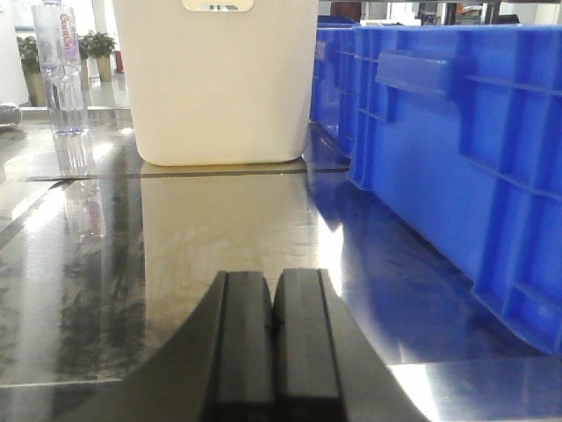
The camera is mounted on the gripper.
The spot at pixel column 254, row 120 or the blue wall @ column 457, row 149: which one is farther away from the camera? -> The spot at pixel column 254, row 120 is farther.
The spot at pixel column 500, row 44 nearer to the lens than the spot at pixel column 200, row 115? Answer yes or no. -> yes
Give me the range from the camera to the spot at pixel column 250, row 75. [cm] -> Approximately 50.7 centimeters.
